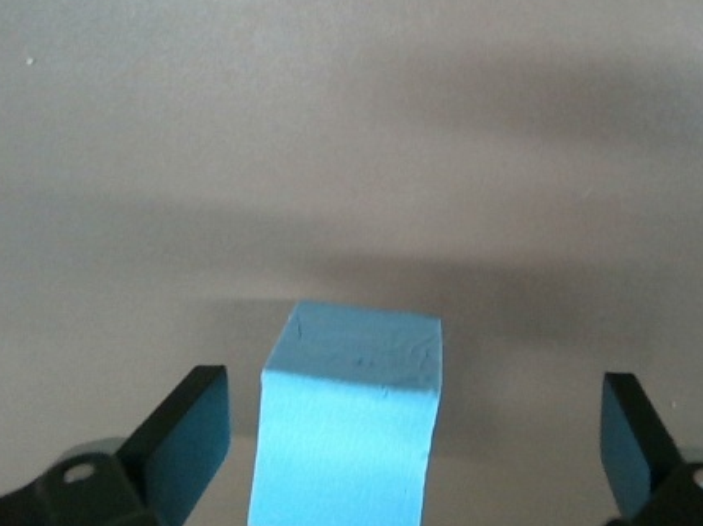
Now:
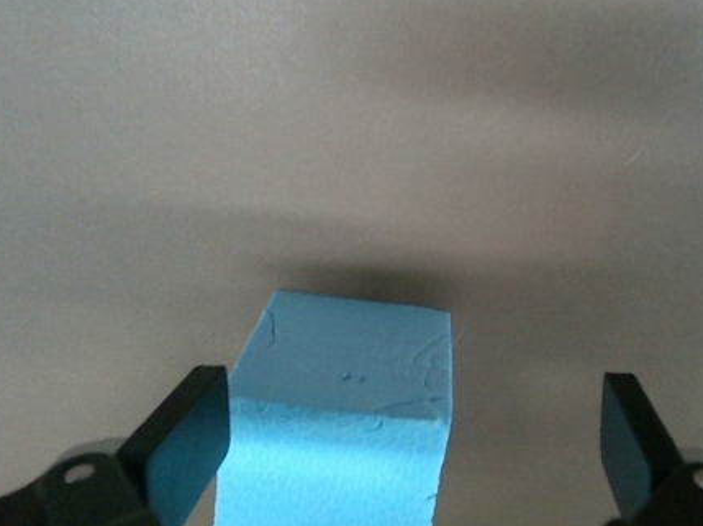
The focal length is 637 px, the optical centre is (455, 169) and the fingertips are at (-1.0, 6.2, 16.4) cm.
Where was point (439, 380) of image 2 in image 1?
[432, 366]
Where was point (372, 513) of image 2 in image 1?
[379, 468]
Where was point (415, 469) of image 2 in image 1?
[412, 431]
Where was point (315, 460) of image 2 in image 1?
[334, 423]
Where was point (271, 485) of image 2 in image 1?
[300, 444]
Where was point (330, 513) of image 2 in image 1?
[345, 468]
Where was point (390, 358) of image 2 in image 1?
[393, 349]
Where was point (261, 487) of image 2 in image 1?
[292, 445]
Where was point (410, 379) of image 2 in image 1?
[409, 364]
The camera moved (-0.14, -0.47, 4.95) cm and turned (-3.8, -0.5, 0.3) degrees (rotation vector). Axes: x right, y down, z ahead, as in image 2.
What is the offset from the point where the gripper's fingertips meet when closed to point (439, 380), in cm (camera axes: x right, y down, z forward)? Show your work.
In image 1: (432, 366)
Lens distortion: small
Corrected for the turn = (432, 366) rotated by (3.8, 0.5, -0.3) degrees = (439, 321)
Shift in y = 321 - 380 = -59 px
Pixels from centre = 321 - 169 = 152 px
Depth = (focal length · move down - pixels from centre · move ahead) / shift = (637 · (-0.47) - 152 · 4.95) / (-59) = (-299.39 - 752.4) / (-59) = -1051.79 / (-59) = 17.8 cm
Right of the camera = (x - centre x) · depth / focal length = (439 - 455) · 17.8 / 637 = -0.4 cm
Down from the camera = (y - centre y) · depth / focal length = (380 - 169) · 17.8 / 637 = 5.9 cm
Offset = (right, down, depth) - fingertips = (-0.4, 5.9, 17.8) - (-1.0, 6.2, 16.4) = (0.6, -0.3, 1.4) cm
Between the fingers? maybe
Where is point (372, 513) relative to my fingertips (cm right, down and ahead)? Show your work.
In image 1: (379, 468)
Lens distortion: small
Corrected for the turn = (379, 468) rotated by (3.8, 0.5, -0.3) degrees = (388, 418)
Shift in y = 418 - 513 = -95 px
Pixels from centre = 418 - 169 = 249 px
Depth = (focal length · move down - pixels from centre · move ahead) / shift = (637 · (-0.47) - 249 · 4.95) / (-95) = (-299.39 - 1232.55) / (-95) = -1531.94 / (-95) = 16.1 cm
Right of the camera = (x - centre x) · depth / focal length = (372 - 455) · 16.1 / 637 = -2.1 cm
Down from the camera = (y - centre y) · depth / focal length = (513 - 169) · 16.1 / 637 = 8.7 cm
Offset = (right, down, depth) - fingertips = (-2.1, 8.7, 16.1) - (-1.0, 6.2, 16.4) = (-1.1, 2.5, -0.3) cm
Between the fingers? no
